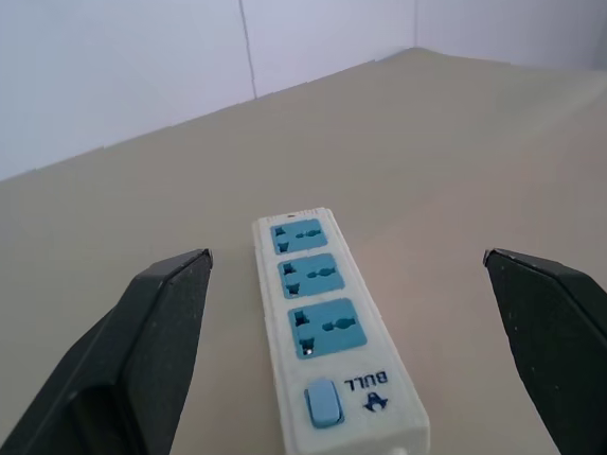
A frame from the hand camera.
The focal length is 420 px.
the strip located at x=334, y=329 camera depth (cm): 19.7
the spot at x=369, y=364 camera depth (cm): 17.9
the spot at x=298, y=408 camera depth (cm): 16.4
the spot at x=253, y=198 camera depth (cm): 38.1
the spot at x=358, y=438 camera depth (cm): 15.3
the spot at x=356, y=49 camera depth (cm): 72.1
